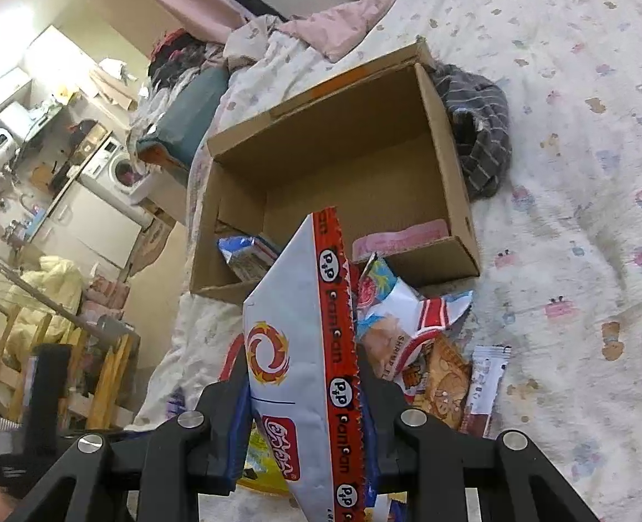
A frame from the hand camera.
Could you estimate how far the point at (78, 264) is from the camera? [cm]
It's 206.8 centimetres away.
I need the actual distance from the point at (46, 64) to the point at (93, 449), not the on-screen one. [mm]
3684 millimetres or so.
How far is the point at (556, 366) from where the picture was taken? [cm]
Roughly 18.2 centimetres.
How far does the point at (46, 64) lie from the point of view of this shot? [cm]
Its depth is about 200.4 centimetres.
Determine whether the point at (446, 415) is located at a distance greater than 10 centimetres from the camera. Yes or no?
yes
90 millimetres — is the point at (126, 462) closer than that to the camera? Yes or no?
yes
